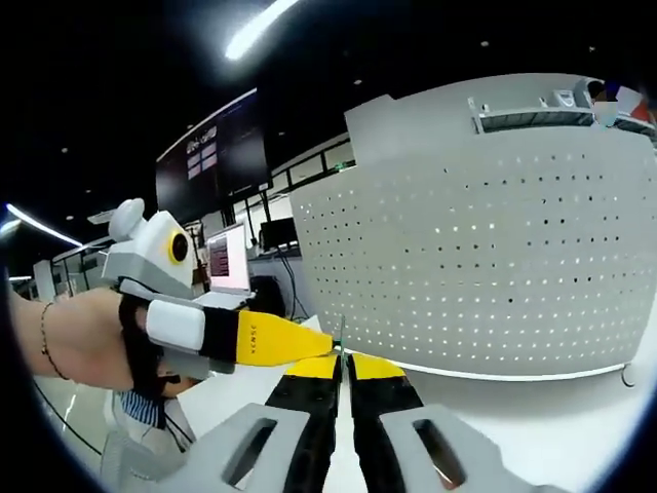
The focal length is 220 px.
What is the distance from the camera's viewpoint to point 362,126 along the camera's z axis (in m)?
2.78

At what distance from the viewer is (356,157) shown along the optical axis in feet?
9.72

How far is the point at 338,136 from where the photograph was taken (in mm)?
3619

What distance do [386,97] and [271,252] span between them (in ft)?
9.11

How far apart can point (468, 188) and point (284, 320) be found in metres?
0.26

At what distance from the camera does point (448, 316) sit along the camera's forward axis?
292 mm

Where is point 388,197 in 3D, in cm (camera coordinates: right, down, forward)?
(6.9, -8.1, 30.9)

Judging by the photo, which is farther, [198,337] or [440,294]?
[440,294]

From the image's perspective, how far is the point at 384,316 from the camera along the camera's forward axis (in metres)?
0.37

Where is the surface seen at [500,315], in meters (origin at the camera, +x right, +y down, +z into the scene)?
(0.224, 0.089, 0.237)

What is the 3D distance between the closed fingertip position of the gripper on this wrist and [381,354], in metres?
0.32

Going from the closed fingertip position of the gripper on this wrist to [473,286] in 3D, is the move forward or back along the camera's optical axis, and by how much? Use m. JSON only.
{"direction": "forward", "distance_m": 0.130}

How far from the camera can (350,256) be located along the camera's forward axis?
1.261 ft

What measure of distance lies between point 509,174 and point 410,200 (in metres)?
0.15

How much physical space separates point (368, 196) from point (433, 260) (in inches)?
5.47

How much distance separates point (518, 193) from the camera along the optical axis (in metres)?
0.19

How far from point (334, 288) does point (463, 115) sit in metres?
2.81

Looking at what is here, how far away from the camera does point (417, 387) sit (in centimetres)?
30.4

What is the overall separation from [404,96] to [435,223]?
3067mm

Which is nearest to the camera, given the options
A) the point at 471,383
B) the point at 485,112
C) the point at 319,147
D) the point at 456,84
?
the point at 471,383

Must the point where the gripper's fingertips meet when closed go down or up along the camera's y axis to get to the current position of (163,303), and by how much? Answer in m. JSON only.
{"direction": "up", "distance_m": 0.030}

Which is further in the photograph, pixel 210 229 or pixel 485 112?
pixel 210 229

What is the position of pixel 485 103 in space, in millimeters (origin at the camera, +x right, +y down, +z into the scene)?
(1761, -1838, 1748)

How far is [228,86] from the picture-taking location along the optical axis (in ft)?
5.62

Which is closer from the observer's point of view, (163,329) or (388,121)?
(163,329)

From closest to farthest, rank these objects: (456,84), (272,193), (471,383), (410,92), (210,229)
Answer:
1. (471,383)
2. (456,84)
3. (410,92)
4. (210,229)
5. (272,193)

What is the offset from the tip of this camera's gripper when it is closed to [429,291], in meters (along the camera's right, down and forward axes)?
(0.121, 0.003, 0.176)
